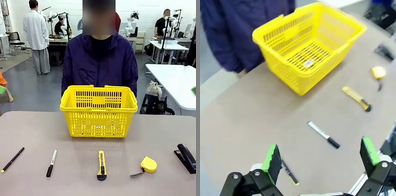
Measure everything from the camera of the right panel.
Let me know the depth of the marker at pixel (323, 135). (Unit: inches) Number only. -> 19.2
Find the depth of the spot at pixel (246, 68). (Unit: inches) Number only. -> 28.3
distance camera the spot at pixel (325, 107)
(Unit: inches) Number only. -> 21.4
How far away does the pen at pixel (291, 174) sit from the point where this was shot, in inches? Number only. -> 16.6
